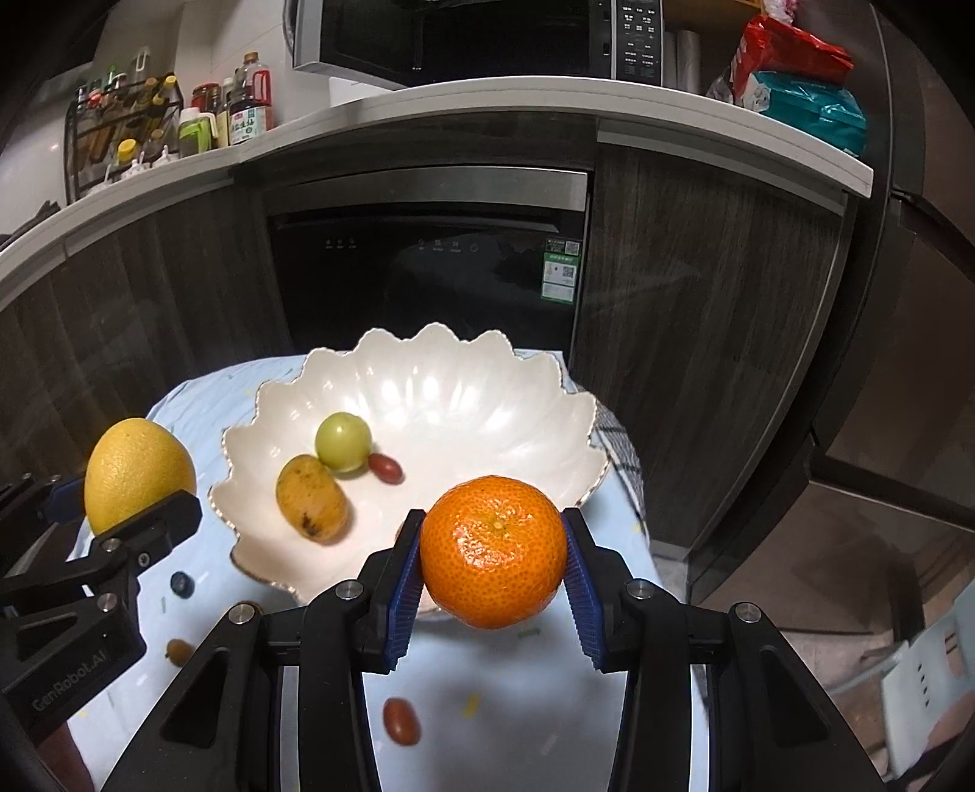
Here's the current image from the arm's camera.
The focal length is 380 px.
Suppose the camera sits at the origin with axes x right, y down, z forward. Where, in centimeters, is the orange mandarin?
0.0, 3.3, 9.0
